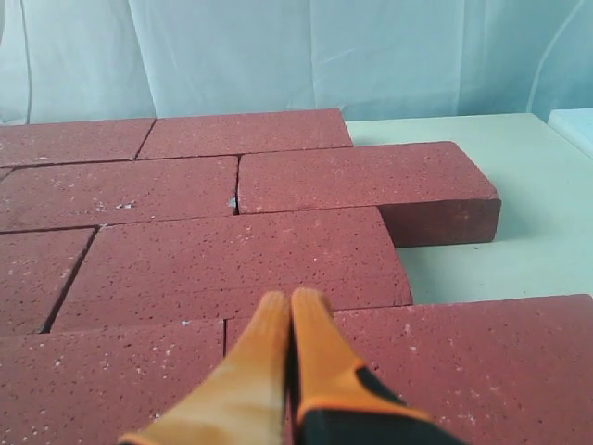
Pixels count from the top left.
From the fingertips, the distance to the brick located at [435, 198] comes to 31 centimeters.
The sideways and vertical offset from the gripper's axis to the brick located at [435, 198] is 13 centimeters right and 7 centimeters down.
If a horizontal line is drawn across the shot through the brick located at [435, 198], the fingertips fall below it.
